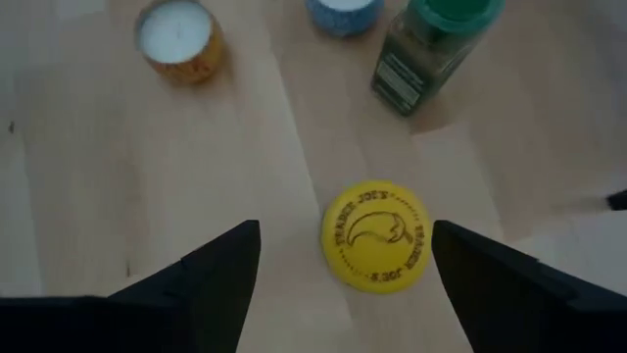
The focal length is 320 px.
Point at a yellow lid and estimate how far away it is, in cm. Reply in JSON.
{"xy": [377, 235], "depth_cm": 14.5}
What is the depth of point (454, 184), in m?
0.257
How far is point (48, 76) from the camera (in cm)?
27.4
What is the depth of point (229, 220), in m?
0.251
